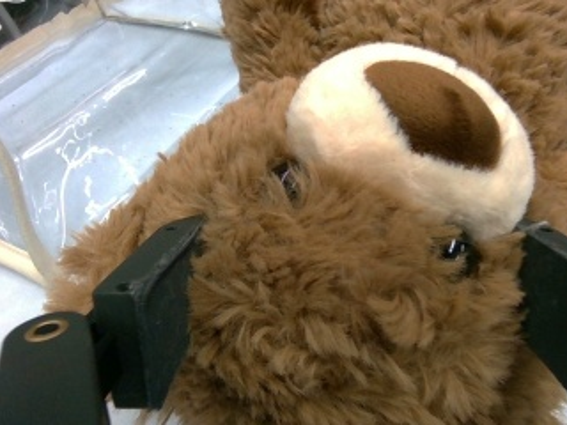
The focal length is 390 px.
[INFO] the surface at [486, 114] / the surface at [413, 121] distance: 1.6 cm
[INFO] deeper object, the surface at [34, 62] vs the surface at [128, 236]: The surface at [34, 62]
[INFO] camera depth of the surface at [413, 121]: 7.7 cm
[INFO] depth reading for the surface at [486, 114]: 7.7 cm
[INFO] the surface at [415, 296] z distance from camera: 7.5 cm
[INFO] the surface at [277, 323] depth: 7.8 cm
[INFO] depth at the surface at [424, 392]: 7.5 cm
